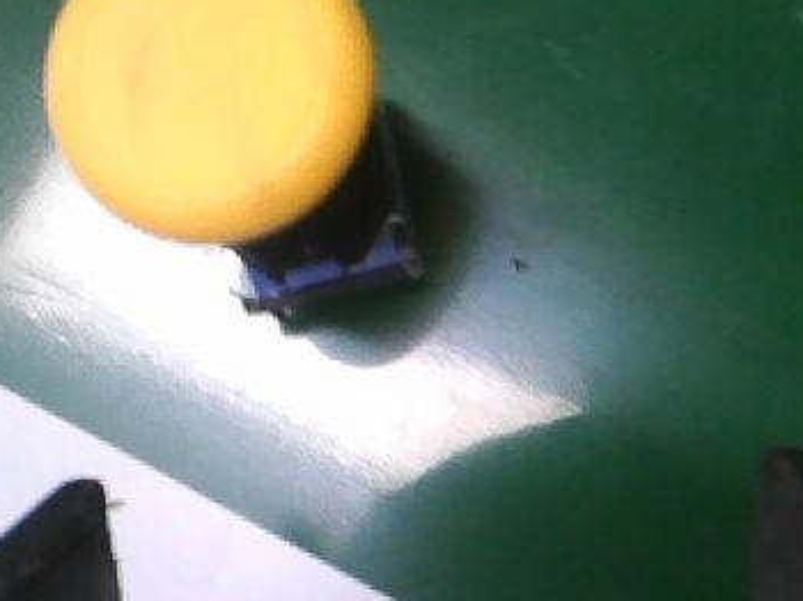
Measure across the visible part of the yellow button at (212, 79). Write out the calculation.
True span: about 3.8 cm
Edges: (47, 79), (375, 79)
Span in pixels = 375 - 47 = 328 px
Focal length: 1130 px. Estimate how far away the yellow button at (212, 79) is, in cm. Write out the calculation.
Depth = focal length * true span / span in pixels = 1130 * 3.8 / 328 = 13.1 cm
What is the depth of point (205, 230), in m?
0.130
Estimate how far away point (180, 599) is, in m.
0.255
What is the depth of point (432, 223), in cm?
19.6
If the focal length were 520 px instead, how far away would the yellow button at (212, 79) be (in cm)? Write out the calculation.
Depth = focal length * true span / span in pixels = 520 * 3.8 / 328 = 6.0 cm
